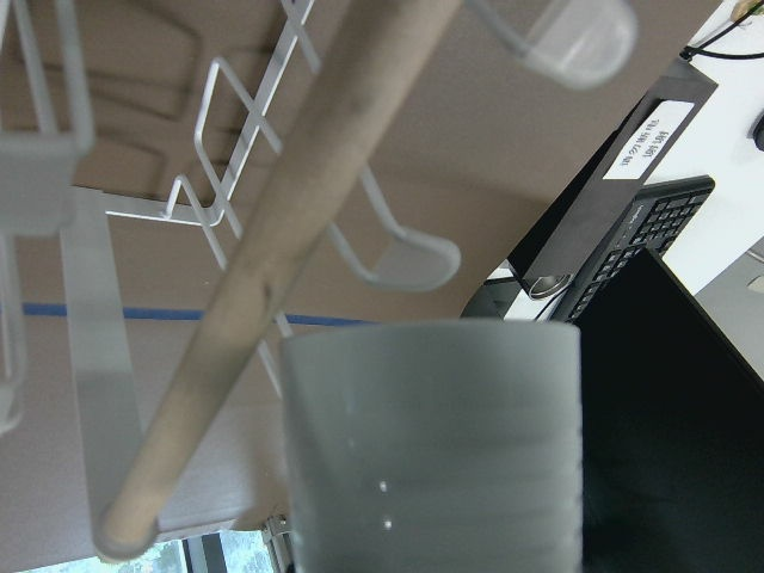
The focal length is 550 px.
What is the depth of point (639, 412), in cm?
47.8
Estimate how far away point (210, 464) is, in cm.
53.7
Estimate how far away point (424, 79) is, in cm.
29.7
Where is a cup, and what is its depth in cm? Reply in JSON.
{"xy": [433, 432], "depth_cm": 8.5}
